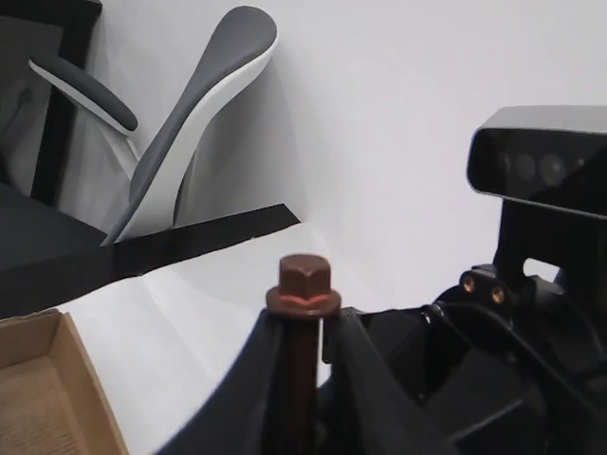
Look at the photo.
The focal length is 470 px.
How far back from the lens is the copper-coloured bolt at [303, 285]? 10.5cm from the camera.
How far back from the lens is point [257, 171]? 66.4cm from the camera.
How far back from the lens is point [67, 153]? 101.2cm from the camera.
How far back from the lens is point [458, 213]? 49.7cm from the camera.
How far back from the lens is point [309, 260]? 11.0cm from the camera.
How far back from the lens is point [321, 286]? 10.7cm from the camera.
